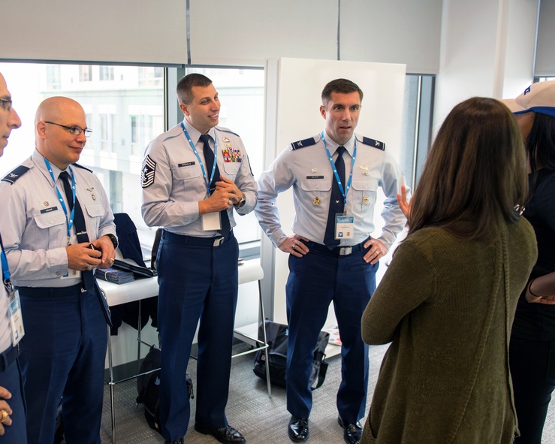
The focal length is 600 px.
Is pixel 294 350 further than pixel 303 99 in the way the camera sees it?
No

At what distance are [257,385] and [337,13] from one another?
8.78 feet

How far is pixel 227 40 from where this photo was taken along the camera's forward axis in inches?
146

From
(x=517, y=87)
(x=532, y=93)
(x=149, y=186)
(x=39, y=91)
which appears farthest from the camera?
(x=517, y=87)

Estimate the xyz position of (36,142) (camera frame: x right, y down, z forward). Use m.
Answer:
(-0.96, -0.32, 2.33)

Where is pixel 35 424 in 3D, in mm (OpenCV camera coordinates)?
(-934, 781, 2262)

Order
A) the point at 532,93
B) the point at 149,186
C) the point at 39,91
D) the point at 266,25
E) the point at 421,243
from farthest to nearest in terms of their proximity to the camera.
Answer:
the point at 266,25 > the point at 39,91 > the point at 149,186 > the point at 532,93 > the point at 421,243

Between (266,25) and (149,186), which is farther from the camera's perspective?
(266,25)

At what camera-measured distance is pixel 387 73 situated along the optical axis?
4.15m

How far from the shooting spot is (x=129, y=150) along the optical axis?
3688 millimetres

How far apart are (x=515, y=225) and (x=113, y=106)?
269 cm

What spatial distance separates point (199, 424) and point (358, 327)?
98cm

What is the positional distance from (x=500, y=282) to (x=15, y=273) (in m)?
1.60

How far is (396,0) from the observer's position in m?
4.81

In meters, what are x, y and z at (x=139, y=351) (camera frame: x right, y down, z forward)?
(-0.81, 0.76, 3.47)

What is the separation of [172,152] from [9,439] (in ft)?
5.13

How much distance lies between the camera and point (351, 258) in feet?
9.83

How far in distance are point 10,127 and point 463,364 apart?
134 centimetres

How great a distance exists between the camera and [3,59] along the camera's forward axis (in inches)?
111

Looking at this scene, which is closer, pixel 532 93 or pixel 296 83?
pixel 532 93

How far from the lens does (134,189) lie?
148 inches

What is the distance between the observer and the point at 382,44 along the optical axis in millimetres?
4770

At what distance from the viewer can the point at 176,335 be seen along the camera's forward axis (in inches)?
111
